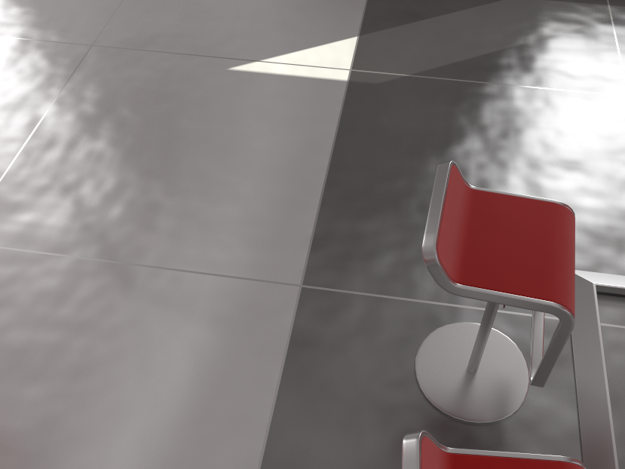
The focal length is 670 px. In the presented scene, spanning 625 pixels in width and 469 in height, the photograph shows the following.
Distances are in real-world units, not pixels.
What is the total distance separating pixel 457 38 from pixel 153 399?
2683 mm

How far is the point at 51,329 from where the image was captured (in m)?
2.62

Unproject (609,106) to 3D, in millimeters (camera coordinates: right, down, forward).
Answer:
(1553, -668, 3455)

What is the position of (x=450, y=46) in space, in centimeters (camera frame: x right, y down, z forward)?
(79, -108, 383)

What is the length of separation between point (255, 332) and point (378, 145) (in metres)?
1.21

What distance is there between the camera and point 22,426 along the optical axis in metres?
2.36

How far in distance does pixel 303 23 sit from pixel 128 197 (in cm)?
163

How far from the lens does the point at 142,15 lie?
4090mm

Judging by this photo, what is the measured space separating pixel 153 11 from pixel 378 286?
2438 millimetres

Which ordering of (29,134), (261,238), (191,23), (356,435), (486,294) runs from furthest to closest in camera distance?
(191,23), (29,134), (261,238), (356,435), (486,294)

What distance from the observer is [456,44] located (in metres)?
3.85

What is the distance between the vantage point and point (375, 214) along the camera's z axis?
2984 mm

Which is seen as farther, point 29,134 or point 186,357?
point 29,134

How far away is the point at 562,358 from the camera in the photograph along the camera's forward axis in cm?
249

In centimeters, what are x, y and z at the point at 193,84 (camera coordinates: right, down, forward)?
(-64, -81, 363)

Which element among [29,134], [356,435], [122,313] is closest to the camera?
[356,435]

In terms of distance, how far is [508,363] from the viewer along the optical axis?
2.47 metres

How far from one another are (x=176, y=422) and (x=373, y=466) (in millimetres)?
703

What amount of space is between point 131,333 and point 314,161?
1192 millimetres

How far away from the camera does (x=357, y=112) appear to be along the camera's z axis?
345 cm

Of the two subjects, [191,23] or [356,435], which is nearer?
[356,435]

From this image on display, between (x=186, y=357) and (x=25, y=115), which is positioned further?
(x=25, y=115)

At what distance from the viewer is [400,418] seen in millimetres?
2346
